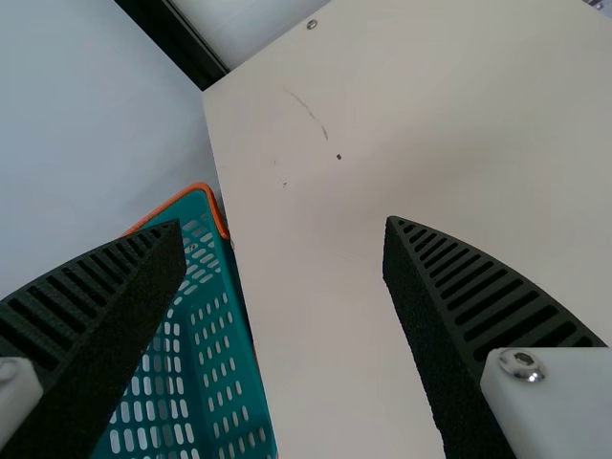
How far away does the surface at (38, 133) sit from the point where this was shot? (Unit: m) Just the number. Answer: 0.525
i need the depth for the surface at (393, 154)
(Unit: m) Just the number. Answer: 0.319
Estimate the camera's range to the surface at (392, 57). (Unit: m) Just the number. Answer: 0.365
